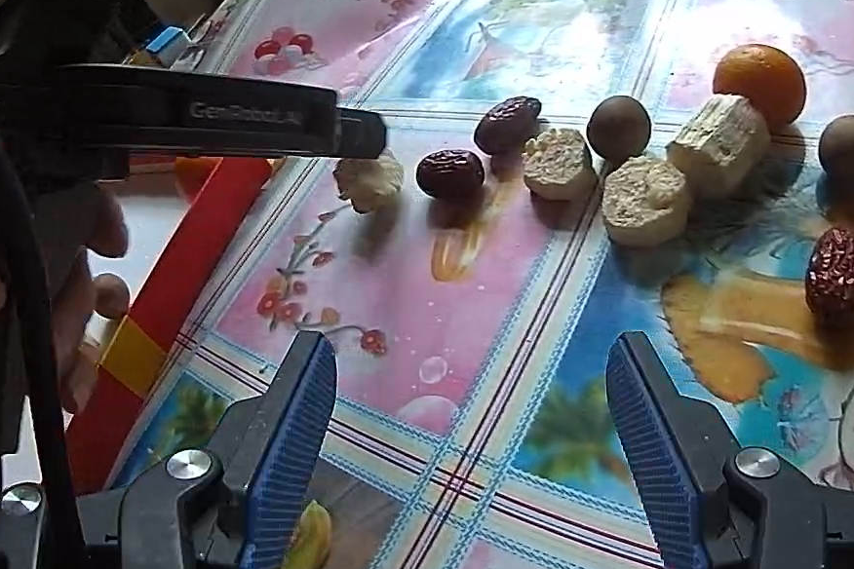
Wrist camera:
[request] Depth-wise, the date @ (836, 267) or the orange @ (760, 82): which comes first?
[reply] the date
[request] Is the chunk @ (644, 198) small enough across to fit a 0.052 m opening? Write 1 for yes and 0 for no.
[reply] 1
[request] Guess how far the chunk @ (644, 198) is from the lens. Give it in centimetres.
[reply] around 18.2 cm
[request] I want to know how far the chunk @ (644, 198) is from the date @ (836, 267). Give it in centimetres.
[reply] around 6.4 cm
